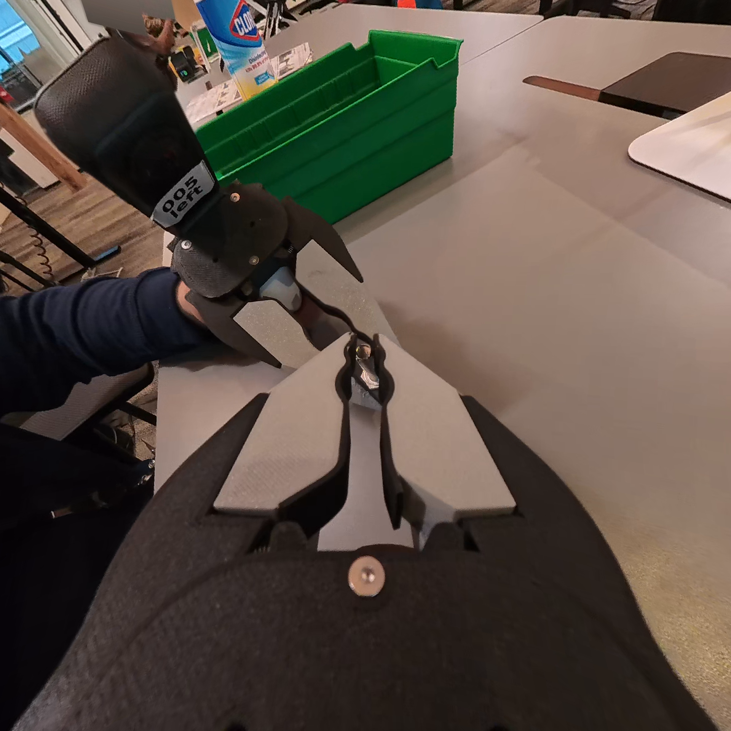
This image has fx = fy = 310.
In this photo, of the green bin at <336, 130> and the point at <723, 389>, the one closer to the camera is the point at <723, 389>.
The photo places the wipes canister at <241, 43> at a depth of 555mm.
The green bin at <336, 130> and the wipes canister at <241, 43> sit about 475mm from each other.
Comparing how far the point at <312, 486> and the point at <229, 69> are from the camera, the nearer is the point at <312, 486>.
The point at <3, 547> has a depth from the camera of 243mm.
From the point at <27, 566> to the point at <55, 450> it is 115mm.
